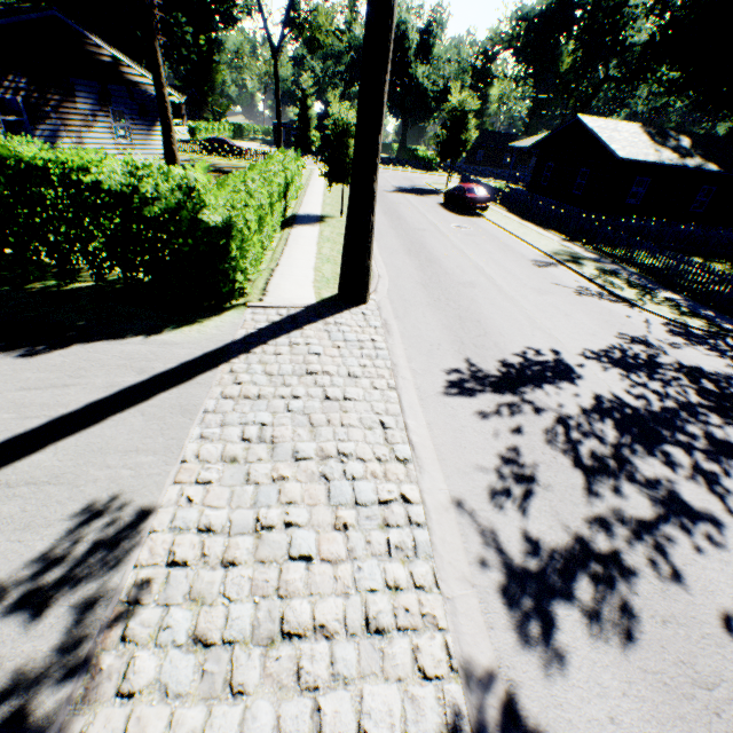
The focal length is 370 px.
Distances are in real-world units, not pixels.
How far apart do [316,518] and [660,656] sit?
3700mm

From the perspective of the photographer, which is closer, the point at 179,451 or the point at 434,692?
the point at 434,692

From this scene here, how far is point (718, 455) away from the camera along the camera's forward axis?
20.8ft

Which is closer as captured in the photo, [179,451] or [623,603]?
[623,603]

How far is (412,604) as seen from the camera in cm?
371

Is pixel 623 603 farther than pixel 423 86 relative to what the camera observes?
No

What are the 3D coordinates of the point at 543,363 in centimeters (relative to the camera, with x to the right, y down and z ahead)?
(404, -7, 838)

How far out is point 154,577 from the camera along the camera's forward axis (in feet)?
12.0

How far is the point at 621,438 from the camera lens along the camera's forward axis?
643 centimetres

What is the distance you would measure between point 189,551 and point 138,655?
928 mm

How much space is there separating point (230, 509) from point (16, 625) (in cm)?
195

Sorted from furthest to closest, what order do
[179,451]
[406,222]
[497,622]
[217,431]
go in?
[406,222] → [217,431] → [179,451] → [497,622]

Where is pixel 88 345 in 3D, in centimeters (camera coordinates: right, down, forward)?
(-526, -40, 695)

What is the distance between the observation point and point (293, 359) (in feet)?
23.8

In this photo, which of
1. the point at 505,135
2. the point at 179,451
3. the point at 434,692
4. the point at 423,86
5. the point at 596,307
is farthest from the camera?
the point at 505,135

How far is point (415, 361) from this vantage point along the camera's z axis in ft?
25.5

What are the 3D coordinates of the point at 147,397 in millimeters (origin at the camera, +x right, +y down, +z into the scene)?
(-3530, 507, 5898)

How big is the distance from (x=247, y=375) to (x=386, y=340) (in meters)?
3.21

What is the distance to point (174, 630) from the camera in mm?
3307

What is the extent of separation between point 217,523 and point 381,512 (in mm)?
1937

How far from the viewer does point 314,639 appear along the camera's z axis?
3.33 metres

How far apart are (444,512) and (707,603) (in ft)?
9.75

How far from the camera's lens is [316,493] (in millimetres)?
4656
